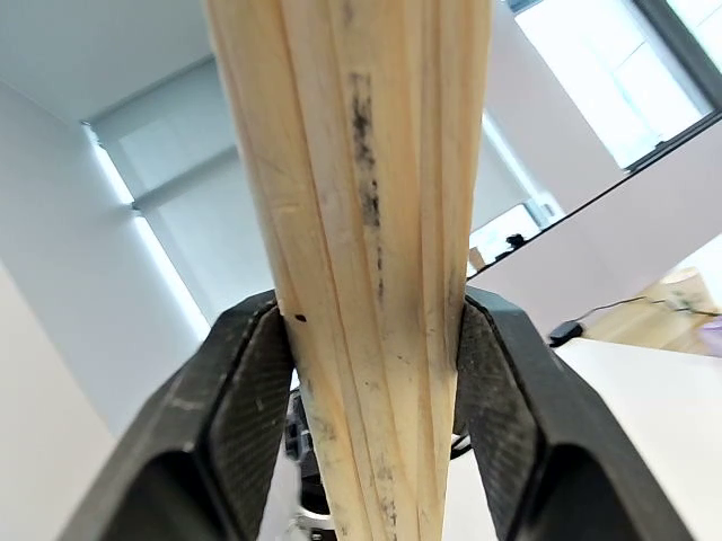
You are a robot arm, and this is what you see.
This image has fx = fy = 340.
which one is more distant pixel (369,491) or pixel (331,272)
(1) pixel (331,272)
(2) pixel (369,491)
(2)
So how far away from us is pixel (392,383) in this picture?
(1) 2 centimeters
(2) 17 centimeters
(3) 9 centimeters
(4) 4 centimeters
(3)
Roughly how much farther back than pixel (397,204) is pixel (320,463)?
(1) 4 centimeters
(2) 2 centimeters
(1)
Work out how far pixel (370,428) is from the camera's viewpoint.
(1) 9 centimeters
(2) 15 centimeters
(1)
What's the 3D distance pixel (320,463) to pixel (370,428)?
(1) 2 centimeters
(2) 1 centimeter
(1)
